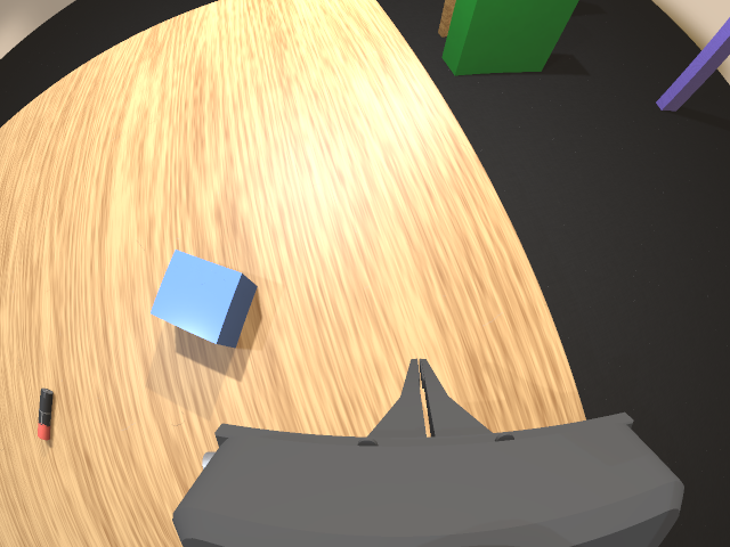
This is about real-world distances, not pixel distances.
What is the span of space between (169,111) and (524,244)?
98.6 centimetres

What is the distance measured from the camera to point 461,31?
39.09 inches

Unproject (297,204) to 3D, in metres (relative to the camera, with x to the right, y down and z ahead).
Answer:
(-0.055, -0.055, 0.262)

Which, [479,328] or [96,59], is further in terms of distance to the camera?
[96,59]

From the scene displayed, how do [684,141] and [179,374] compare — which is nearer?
[179,374]

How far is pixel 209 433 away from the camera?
21.0cm

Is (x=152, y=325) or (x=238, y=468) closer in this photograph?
(x=238, y=468)

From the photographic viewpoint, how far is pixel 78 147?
292mm

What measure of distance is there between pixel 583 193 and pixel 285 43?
1146mm

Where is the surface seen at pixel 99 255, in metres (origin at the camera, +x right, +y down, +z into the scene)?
(-0.255, -0.017, 0.250)

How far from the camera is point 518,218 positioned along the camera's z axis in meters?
0.992

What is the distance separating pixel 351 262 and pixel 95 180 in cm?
30.6

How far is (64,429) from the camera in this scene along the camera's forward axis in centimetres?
20.2

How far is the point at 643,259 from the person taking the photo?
3.132ft

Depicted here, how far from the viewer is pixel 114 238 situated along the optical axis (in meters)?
0.255

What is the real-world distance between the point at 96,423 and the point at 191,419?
10.8 cm

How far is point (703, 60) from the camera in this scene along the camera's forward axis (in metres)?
0.800

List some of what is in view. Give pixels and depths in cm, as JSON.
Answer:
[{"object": "block", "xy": [204, 299], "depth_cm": 20.4}, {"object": "battery", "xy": [45, 414], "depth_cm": 19.4}]
